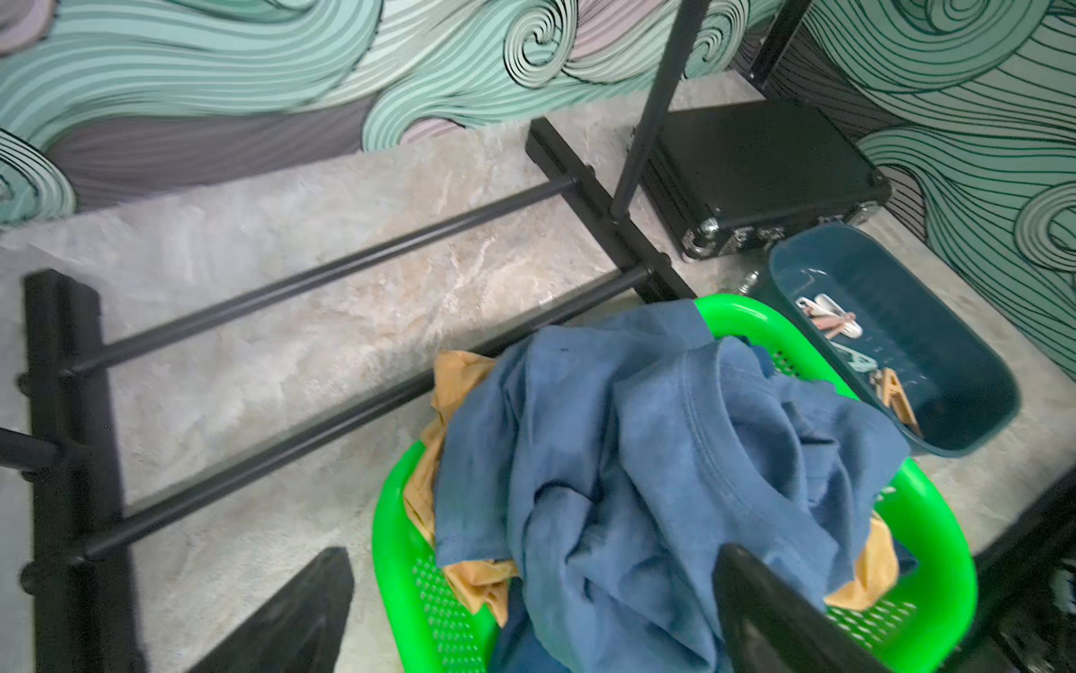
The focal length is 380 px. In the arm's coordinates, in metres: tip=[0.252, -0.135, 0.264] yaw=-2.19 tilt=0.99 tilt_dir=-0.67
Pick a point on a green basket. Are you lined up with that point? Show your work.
Green basket: pixel (917, 622)
Where the gripper would land if lowered vertically: (509, 567)
Gap right in the image: about 0.274 m
Gap up in the image: about -0.032 m
Image right, in the arm's axes = (cos(yaw), sin(yaw)) = (cos(-2.19), sin(-2.19)) = (-0.580, -0.814)
Image up, in the arm's axes = (-sin(yaw), cos(yaw)) = (0.814, -0.580)
Move = gap right * image right + gap up * image up = 0.274 * (-0.580, -0.814) + (-0.032) * (0.814, -0.580) = (-0.185, -0.204) m
New position = tip + move = (0.252, -0.135) + (-0.185, -0.204) = (0.067, -0.339) m
Length of the move = sqrt((-0.185)^2 + (-0.204)^2) = 0.275 m
Lined up (within 0.02 m)? 0.275 >= 0.02, so no
